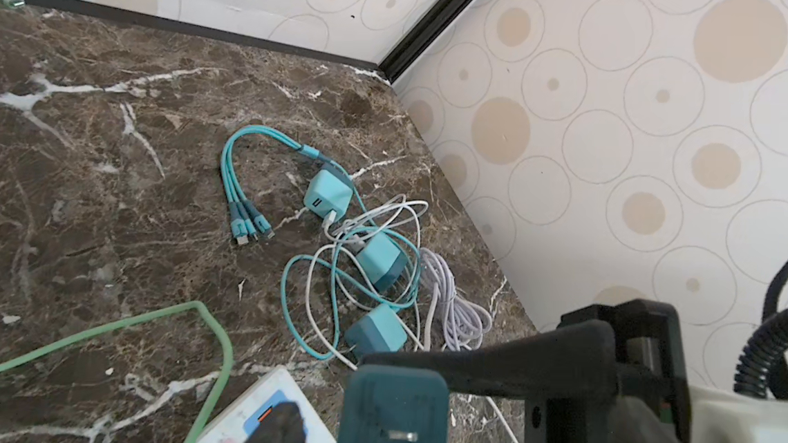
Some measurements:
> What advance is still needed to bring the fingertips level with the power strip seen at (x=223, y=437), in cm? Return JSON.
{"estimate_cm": 11.3}
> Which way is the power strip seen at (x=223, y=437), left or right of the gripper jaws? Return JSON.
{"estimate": "left"}
